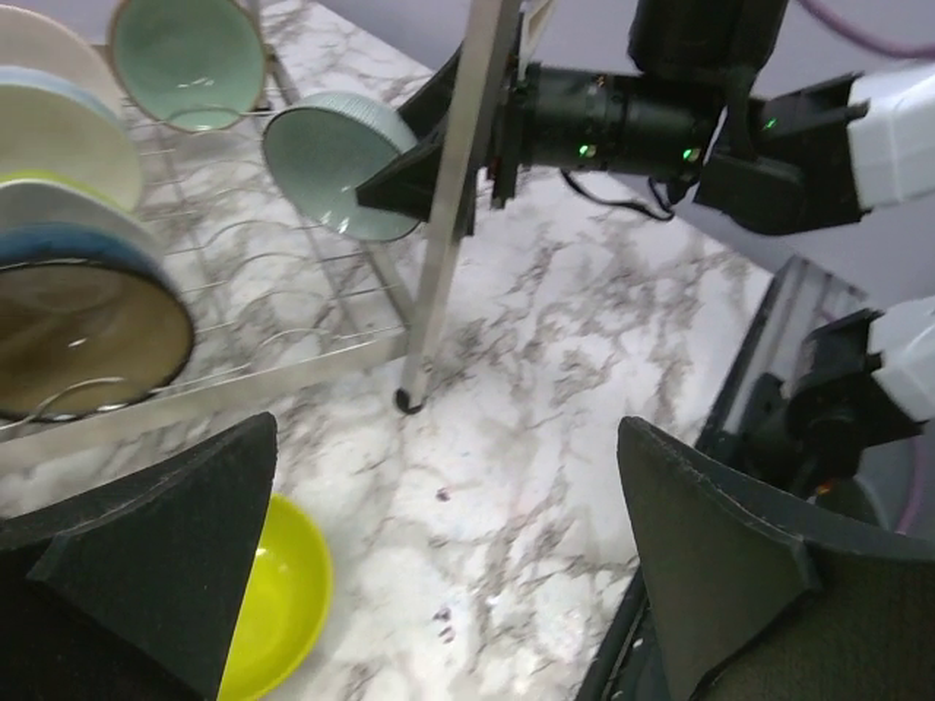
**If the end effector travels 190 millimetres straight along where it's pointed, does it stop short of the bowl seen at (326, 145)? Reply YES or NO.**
YES

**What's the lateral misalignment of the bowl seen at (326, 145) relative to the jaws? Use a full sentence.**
In the left-right direction, the bowl seen at (326, 145) is displaced from the claw by 84 millimetres to the left.

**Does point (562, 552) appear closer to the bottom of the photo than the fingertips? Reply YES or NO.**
YES.

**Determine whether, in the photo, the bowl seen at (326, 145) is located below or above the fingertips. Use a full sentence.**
The bowl seen at (326, 145) appears above the fingertips in the photo.

